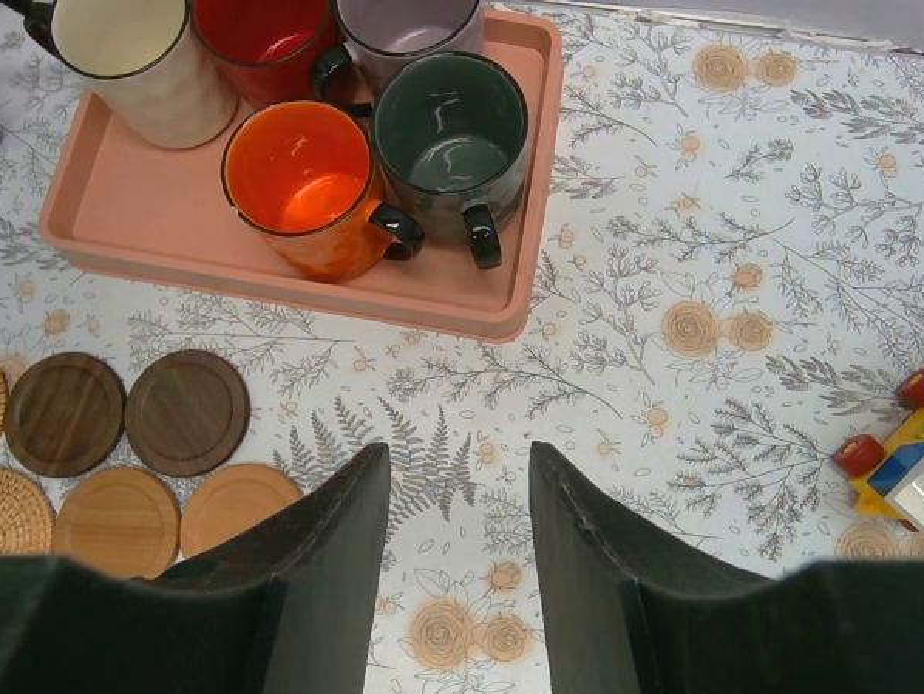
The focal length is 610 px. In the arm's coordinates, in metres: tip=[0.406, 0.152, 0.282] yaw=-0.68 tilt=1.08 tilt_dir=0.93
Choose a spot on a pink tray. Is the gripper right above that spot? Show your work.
Pink tray: at (135, 209)
Where the gripper would land: (492, 486)
Gap right in the picture ≈ -0.260 m
Gap up in the picture ≈ 0.199 m
Picture right, in the arm's axes = (cos(yaw), sin(yaw)) = (cos(-0.68), sin(-0.68)) = (0.778, -0.629)
Picture up, in the arm's axes = (-sin(yaw), cos(yaw)) = (0.629, 0.778)
Move = gap right · picture right + gap up · picture up = -0.260 · (0.778, -0.629) + 0.199 · (0.629, 0.778) = (-0.077, 0.318) m
Goal = tip + move = (0.406, 0.152) + (-0.077, 0.318) = (0.329, 0.470) m
Distance to move = √((-0.077)² + 0.318²) = 0.327 m
Lined up (within 0.02 m)? 0.327 ≥ 0.02, so no
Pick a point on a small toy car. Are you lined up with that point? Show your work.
Small toy car: at (904, 478)
Where the gripper would land: (492, 486)
Gap right in the picture ≈ 0.227 m
Gap up in the picture ≈ 0.002 m
Picture right, in the arm's axes = (cos(yaw), sin(yaw)) = (cos(-0.68), sin(-0.68)) = (0.778, -0.629)
Picture up, in the arm's axes = (-sin(yaw), cos(yaw)) = (0.629, 0.778)
Move = gap right · picture right + gap up · picture up = 0.227 · (0.778, -0.629) + 0.002 · (0.629, 0.778) = (0.178, -0.141) m
Goal = tip + move = (0.406, 0.152) + (0.178, -0.141) = (0.584, 0.011) m
Distance to move = √(0.178² + (-0.141)²) = 0.227 m
Lined up (within 0.02 m)? 0.227 ≥ 0.02, so no
